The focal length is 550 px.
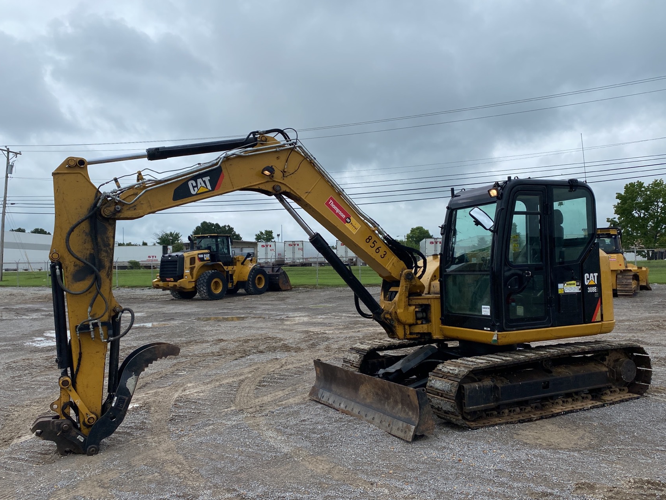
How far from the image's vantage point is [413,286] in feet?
22.7

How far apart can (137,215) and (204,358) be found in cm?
522

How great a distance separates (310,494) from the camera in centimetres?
419

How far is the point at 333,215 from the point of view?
6629mm

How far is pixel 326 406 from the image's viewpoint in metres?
6.72

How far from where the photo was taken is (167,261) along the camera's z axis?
72.0 ft

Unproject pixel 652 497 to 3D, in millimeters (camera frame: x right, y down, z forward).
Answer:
(2366, 1832, 4096)

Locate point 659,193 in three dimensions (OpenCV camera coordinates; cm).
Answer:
(2921, -505, 5015)

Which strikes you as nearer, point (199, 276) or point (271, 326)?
point (271, 326)

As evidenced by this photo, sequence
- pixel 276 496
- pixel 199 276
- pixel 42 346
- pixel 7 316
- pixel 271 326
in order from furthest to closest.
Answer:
pixel 199 276 > pixel 7 316 > pixel 271 326 > pixel 42 346 > pixel 276 496

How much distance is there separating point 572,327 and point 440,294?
5.11ft

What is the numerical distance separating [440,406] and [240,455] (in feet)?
6.93

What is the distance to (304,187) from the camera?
6.49m

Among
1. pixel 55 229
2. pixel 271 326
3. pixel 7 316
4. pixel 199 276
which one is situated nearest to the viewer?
pixel 55 229

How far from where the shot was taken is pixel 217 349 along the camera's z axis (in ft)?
36.2

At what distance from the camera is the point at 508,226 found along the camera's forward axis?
6.10 meters

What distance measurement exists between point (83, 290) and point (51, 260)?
375 mm

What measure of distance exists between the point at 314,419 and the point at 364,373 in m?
1.31

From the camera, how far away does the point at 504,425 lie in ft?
19.4

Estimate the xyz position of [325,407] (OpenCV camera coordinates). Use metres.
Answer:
(-0.09, 1.91, 6.69)

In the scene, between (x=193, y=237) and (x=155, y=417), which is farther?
(x=193, y=237)

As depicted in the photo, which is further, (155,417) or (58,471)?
(155,417)

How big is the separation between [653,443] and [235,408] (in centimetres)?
450
